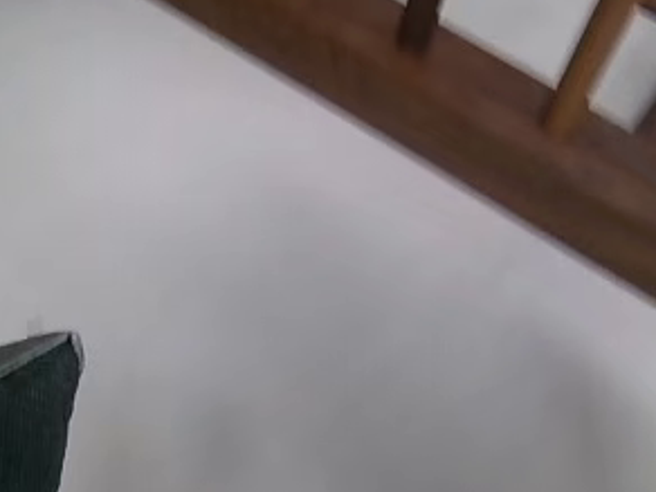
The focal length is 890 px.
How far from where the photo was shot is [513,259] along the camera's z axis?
18.8 cm

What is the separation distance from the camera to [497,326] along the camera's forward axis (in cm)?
17.4

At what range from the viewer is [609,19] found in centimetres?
17.4

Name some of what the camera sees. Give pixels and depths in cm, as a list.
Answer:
- rack [495,102]: 19.6 cm

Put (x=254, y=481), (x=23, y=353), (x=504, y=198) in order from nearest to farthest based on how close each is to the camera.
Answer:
(x=23, y=353) → (x=254, y=481) → (x=504, y=198)

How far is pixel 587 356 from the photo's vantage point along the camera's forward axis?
0.173 m

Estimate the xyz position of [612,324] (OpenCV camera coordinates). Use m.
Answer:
(0.057, 0.016, 0.180)

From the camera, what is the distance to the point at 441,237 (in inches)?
7.41

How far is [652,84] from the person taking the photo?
23.7 cm

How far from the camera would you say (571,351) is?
173 millimetres

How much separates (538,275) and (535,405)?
0.034m

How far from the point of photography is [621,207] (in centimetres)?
18.2

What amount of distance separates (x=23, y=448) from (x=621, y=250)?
139 mm

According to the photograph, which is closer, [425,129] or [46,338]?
[46,338]

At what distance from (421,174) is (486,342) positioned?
4.6 cm

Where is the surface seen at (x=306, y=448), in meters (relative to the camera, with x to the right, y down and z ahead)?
(-0.004, 0.034, 0.147)

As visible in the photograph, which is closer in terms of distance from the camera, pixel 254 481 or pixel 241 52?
pixel 254 481
